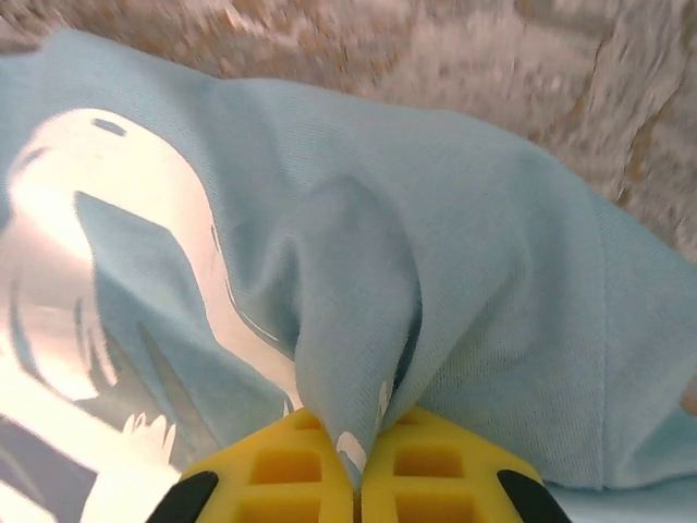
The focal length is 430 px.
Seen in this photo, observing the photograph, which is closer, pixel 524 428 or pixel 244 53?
pixel 524 428

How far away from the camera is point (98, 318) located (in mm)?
104

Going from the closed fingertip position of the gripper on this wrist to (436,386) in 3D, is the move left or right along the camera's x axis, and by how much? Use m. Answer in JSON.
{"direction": "right", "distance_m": 0.018}

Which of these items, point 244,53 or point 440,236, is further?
point 244,53

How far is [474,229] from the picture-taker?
0.304 feet

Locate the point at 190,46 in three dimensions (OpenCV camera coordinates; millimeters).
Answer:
(-44, -59, 116)

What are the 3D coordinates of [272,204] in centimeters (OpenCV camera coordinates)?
(-1.9, -1.4, 10.3)

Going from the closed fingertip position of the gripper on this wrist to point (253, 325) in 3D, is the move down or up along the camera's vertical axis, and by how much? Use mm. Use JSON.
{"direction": "up", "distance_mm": 21}

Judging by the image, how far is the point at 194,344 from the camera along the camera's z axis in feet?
0.34

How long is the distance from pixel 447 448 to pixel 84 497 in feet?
0.31

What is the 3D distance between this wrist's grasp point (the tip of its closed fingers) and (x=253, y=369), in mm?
27

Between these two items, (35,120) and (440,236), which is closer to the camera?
(440,236)

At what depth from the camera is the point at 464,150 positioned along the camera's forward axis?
0.10 meters

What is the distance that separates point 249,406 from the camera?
4.00 inches

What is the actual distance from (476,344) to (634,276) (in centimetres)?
4.1

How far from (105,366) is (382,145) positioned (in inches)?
3.40

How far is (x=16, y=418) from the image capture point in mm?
107

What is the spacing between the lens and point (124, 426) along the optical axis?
10.4cm

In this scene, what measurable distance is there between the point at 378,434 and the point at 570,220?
2.58 inches

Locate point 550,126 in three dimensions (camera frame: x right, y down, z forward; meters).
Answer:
(0.051, -0.034, 0.106)

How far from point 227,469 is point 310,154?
71 mm

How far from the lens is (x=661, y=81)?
4.06 inches

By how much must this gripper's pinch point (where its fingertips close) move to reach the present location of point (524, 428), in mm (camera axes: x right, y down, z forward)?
(38, 2, 1)

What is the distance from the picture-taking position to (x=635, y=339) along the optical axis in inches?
3.73

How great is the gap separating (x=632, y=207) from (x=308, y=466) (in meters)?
0.10
